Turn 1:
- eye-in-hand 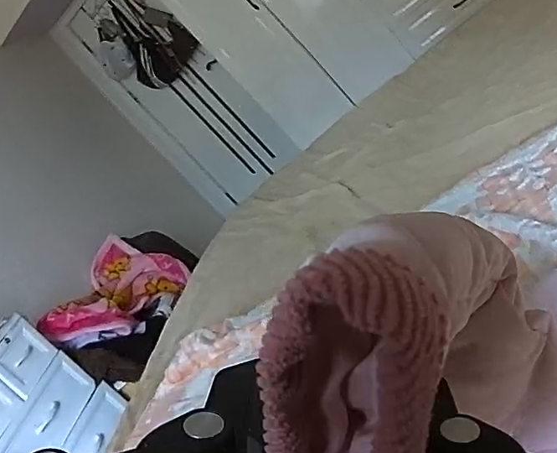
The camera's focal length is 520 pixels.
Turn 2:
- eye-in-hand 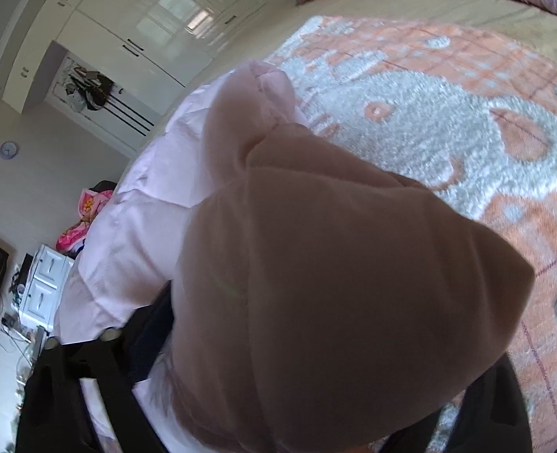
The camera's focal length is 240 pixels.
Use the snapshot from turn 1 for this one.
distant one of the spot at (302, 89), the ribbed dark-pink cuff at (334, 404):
the spot at (302, 89)
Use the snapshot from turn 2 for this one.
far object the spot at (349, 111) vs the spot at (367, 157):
the spot at (349, 111)
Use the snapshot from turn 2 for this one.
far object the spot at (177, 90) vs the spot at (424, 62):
the spot at (177, 90)
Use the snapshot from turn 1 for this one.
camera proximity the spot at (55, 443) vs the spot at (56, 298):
the spot at (55, 443)
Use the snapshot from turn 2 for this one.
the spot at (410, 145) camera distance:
0.12 meters
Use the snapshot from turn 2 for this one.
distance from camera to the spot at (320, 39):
0.29 meters
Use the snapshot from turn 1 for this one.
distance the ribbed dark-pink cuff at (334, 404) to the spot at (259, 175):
3.52 meters
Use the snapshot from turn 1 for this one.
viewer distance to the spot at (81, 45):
3.32 meters
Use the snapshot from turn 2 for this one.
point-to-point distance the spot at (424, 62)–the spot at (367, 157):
0.11 meters
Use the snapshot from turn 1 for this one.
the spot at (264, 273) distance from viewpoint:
1.13 meters
